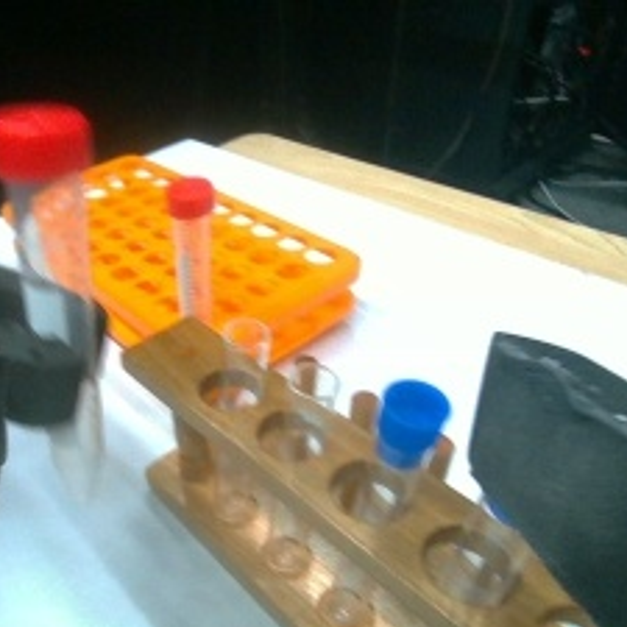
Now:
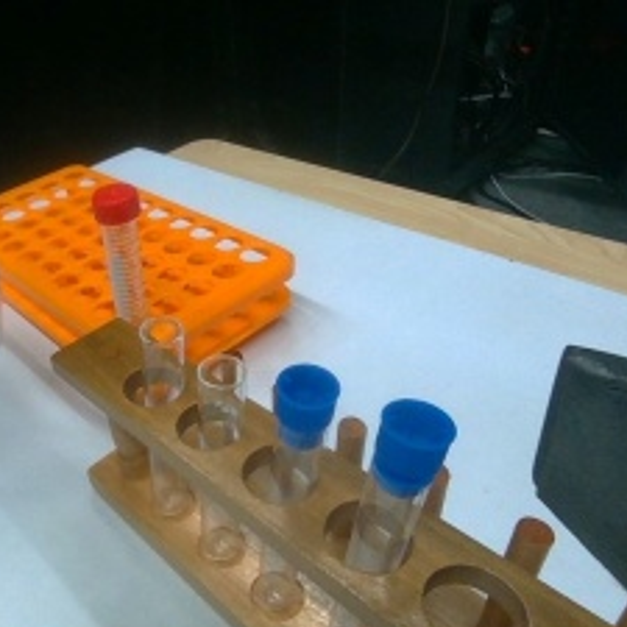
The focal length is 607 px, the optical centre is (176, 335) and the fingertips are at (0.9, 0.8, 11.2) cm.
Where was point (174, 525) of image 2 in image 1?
[232, 530]
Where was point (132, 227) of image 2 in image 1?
[203, 223]
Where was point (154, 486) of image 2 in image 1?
[216, 489]
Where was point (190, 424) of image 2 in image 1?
[269, 431]
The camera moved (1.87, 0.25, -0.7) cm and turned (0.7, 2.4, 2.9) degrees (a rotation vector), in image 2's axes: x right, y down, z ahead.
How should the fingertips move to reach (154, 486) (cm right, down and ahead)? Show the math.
In image 1: (216, 489)
Lens distortion: small
Without the rotation = (216, 489) rotated by (-0.7, -2.4, -2.9) degrees = (199, 495)
Parallax in x = 199 - 154 = 45 px
Pixels from centre = 199 - 176 = 23 px
Depth = (focal length · move right - pixels from centre · move ahead) / parallax = (607 · 1.87 - 23 · (-0.7)) / 45 = (1135.09 - (-16.1)) / 45 = 1151.19 / 45 = 25.6 cm
Right of the camera = (x - centre x) · depth / focal length = (154 - 176) · 25.6 / 607 = -0.9 cm
Down from the camera = (y - centre y) · depth / focal length = (486 - 335) · 25.6 / 607 = 6.4 cm
Offset = (right, down, depth) - fingertips = (-0.9, 6.4, 25.6) - (0.9, 0.8, 11.2) = (-1.8, 5.6, 14.4) cm
Between the fingers? no
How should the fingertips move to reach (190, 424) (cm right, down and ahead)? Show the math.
In image 1: (269, 431)
Lens distortion: small
Without the rotation = (269, 431) rotated by (-0.7, -2.4, -2.9) degrees = (248, 434)
Parallax in x = 248 - 190 = 58 px
Pixels from centre = 248 - 176 = 72 px
Depth = (focal length · move right - pixels from centre · move ahead) / parallax = (607 · 1.87 - 72 · (-0.7)) / 58 = (1135.09 - (-50.4)) / 58 = 1185.49 / 58 = 20.4 cm
Right of the camera = (x - centre x) · depth / focal length = (190 - 176) · 20.4 / 607 = 0.5 cm
Down from the camera = (y - centre y) · depth / focal length = (424 - 335) · 20.4 / 607 = 3.0 cm
Offset = (right, down, depth) - fingertips = (0.5, 3.0, 20.4) - (0.9, 0.8, 11.2) = (-0.4, 2.2, 9.2) cm
Between the fingers? no
